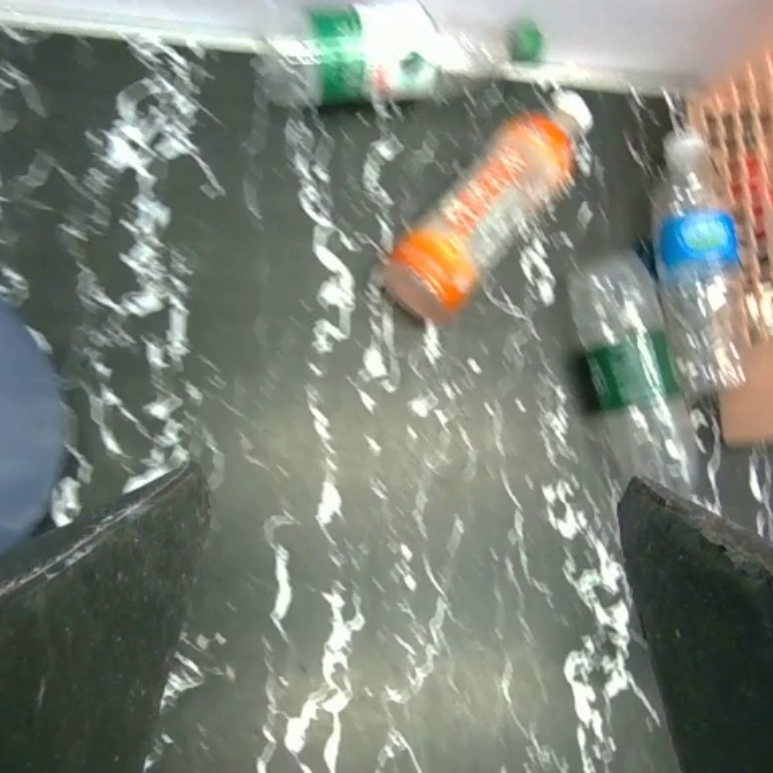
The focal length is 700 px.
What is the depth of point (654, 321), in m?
0.538
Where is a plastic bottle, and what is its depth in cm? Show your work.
Pixel: (453, 248)
Edges: (465, 177), (521, 228)
Apparent size = √((521 - 465)² + (228 - 177)²) = 76 px
Actual size ≈ 5.6 cm
Depth = focal length × actual size / apparent size = 700 × 5.6 / 76 = 51.6 cm
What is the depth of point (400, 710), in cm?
50.3
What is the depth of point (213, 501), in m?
0.492
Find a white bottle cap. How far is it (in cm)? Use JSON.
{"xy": [570, 105], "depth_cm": 56.0}
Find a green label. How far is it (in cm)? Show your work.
Pixel: (633, 363)
Edges: (595, 383), (672, 359)
Apparent size = √((672 - 595)² + (383 - 359)²) = 81 px
Actual size ≈ 6.0 cm
Depth = focal length × actual size / apparent size = 700 × 6.0 / 81 = 51.9 cm
